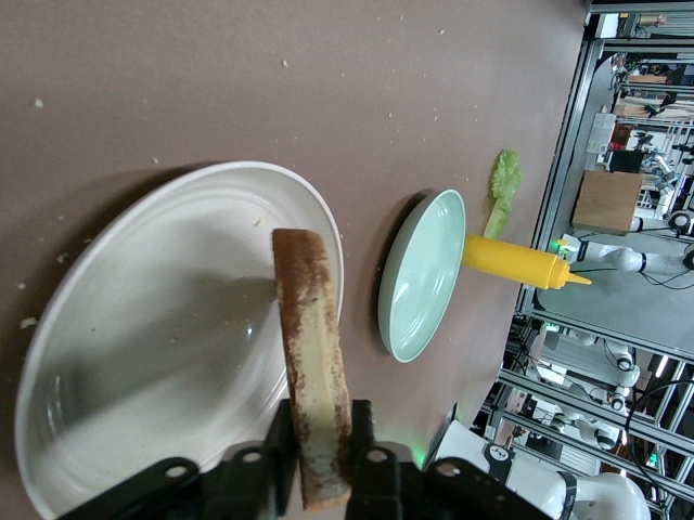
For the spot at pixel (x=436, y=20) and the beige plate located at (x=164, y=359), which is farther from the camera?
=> spot at pixel (x=436, y=20)
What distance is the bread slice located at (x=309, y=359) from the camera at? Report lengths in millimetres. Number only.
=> 148
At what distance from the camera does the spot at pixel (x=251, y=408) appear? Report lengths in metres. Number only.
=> 0.277
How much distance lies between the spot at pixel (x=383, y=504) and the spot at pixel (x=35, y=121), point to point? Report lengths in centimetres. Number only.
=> 16.4
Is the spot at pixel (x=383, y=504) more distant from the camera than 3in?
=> yep
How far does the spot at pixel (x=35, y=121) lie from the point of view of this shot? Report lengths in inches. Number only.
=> 5.7
